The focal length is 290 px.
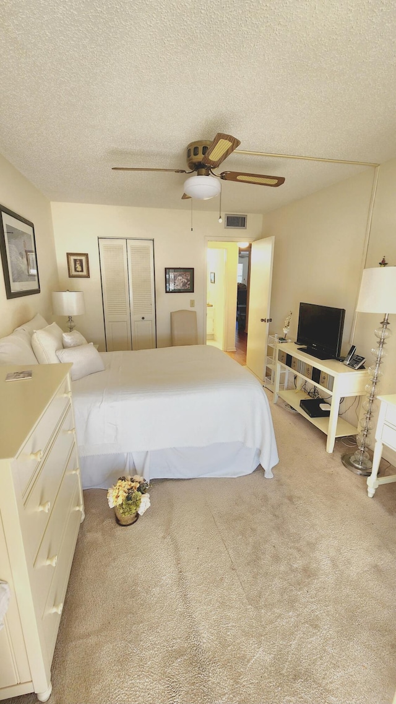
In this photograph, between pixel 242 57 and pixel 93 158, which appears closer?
pixel 242 57

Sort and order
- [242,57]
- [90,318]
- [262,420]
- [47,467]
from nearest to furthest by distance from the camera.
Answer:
[47,467], [242,57], [262,420], [90,318]

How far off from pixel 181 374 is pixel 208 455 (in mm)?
669

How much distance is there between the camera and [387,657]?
119 centimetres

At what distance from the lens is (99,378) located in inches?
89.8

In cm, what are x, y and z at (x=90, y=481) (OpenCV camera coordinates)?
(-81, 97, 214)

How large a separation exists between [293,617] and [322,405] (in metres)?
1.97

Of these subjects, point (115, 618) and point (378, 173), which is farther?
point (378, 173)

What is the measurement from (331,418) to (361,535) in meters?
0.98

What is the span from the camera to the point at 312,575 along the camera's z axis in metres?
1.52

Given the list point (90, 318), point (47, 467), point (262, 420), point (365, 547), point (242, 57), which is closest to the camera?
point (47, 467)

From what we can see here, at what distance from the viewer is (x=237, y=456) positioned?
2.31 metres

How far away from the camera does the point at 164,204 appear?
3.84 metres

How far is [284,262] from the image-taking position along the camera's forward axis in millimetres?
3949

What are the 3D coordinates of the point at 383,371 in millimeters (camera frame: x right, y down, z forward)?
(1615, 172, 2492)

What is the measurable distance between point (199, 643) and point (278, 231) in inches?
167

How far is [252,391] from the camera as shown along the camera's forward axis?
2.18 meters

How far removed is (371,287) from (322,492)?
1547mm

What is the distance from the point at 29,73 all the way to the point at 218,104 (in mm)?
1006

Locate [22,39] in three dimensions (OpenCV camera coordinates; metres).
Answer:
(-0.76, -1.36, 1.25)

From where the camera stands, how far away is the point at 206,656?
3.90 ft

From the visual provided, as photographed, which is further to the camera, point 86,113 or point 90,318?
point 90,318

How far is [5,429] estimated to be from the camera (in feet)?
3.01
